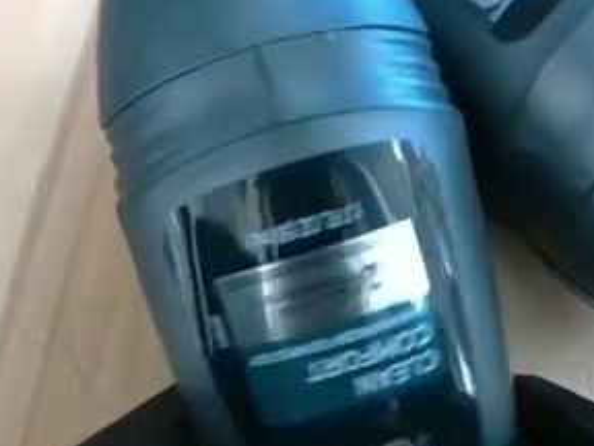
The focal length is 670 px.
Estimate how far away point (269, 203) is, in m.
0.078
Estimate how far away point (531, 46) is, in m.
0.080
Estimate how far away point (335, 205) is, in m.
0.077
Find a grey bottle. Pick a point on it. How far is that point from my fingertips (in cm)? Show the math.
Where the fingertips would meet: pixel (373, 417), depth ≈ 10.9 cm
Grey bottle: pixel (300, 211), depth ≈ 7.7 cm
Ahead = object depth − fingertip depth = 7.7 − 10.9 = -3.2 cm
Right of the fingertips ≈ -1.1 cm
Down from the fingertips ≈ -2.9 cm
Total distance = √(ahead² + right² + down²) = √((-3.2)² + (-1.1)² + (-2.9)²) = 4.5 cm
